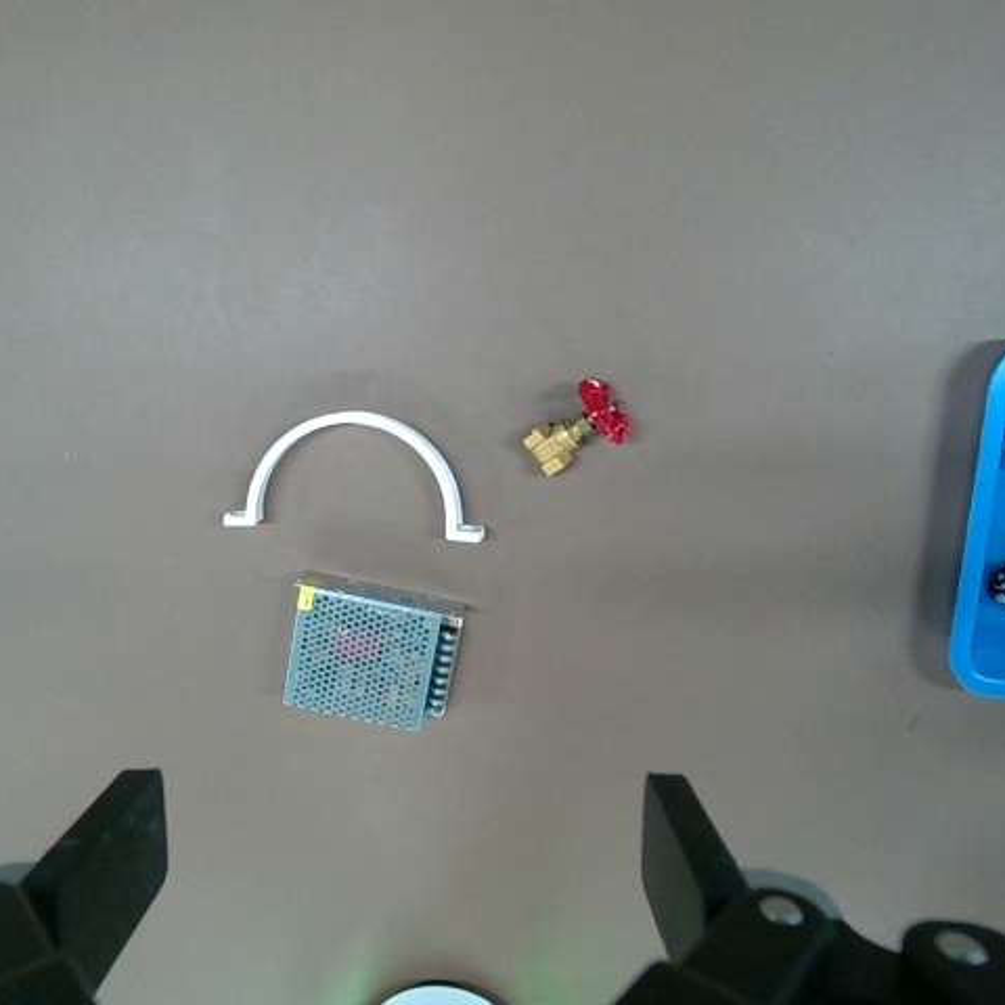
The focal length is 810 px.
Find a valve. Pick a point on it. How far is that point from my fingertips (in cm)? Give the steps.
Where the fingertips would meet: pixel (403, 818), depth ≈ 16.4 cm
Valve: pixel (553, 444), depth ≈ 59.0 cm
Ahead = object depth − fingertip depth = 59.0 − 16.4 = 42.6 cm
Right of the fingertips ≈ 8.2 cm
Down from the fingertips ≈ -11.1 cm
Total distance = √(ahead² + right² + down²) = √(42.6² + 8.2² + (-11.1)²) = 44.8 cm
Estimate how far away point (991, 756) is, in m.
0.634
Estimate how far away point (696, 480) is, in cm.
61.1
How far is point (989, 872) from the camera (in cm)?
65.2
